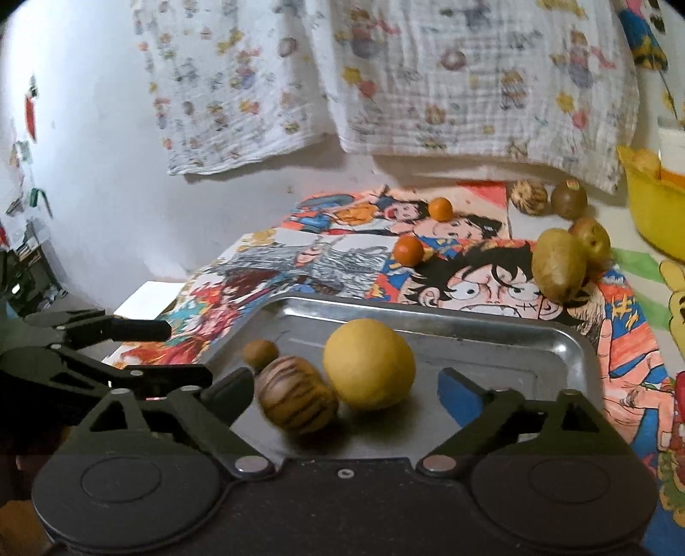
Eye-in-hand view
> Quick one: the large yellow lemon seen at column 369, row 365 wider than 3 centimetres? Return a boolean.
True
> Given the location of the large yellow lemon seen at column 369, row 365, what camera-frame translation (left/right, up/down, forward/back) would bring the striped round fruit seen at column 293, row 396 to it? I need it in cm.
right: 4.4, up: 1.8, forward: 0.3
